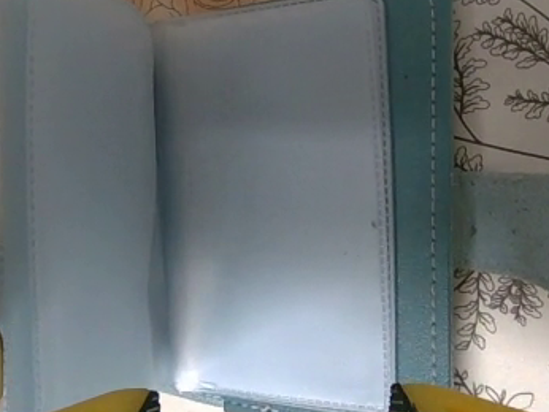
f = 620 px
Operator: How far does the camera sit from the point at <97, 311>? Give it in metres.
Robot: ~0.134 m
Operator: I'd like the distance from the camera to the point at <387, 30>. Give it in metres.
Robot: ~0.137 m
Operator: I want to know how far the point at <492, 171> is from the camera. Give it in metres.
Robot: ~0.135 m
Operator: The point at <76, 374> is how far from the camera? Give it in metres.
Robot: ~0.128 m
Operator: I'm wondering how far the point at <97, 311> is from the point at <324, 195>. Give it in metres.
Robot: ~0.056 m
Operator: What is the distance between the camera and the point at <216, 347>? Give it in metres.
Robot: ~0.160 m
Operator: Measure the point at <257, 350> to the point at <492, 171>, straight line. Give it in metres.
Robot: ~0.070 m
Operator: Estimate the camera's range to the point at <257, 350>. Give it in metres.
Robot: ~0.155 m
